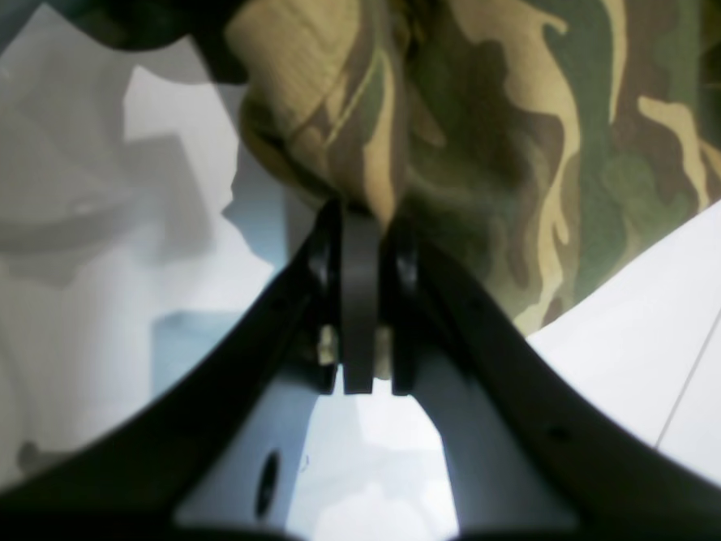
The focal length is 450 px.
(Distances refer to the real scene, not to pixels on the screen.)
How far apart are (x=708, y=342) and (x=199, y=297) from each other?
230 mm

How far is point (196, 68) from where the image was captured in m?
0.173

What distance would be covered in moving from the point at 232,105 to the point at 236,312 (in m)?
0.082

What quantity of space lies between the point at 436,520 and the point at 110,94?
220 mm

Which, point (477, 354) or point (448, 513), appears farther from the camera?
point (448, 513)

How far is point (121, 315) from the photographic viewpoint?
0.178 metres

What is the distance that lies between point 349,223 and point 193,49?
11.8 cm

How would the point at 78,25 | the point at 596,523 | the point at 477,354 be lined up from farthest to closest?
the point at 78,25 > the point at 477,354 > the point at 596,523

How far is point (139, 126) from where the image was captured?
17.3cm

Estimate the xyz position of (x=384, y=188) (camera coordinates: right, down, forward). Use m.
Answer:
(0.006, -0.020, 0.108)

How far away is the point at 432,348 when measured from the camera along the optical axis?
8.3 centimetres

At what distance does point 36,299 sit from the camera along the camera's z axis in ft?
0.574

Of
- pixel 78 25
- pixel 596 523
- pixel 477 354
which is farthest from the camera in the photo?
pixel 78 25

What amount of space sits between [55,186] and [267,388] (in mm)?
156

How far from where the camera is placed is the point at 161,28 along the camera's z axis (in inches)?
6.52

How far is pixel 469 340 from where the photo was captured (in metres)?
0.073

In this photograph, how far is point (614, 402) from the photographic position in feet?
0.653

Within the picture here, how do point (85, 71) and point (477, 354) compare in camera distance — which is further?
point (85, 71)

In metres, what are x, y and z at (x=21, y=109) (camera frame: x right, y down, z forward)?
(-0.127, -0.060, 0.169)

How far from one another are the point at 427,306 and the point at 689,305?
18.1cm

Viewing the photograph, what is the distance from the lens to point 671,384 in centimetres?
20.1

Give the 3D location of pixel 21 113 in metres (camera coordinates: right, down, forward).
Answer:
(-0.127, -0.059, 0.169)

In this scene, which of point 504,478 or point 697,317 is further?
point 697,317
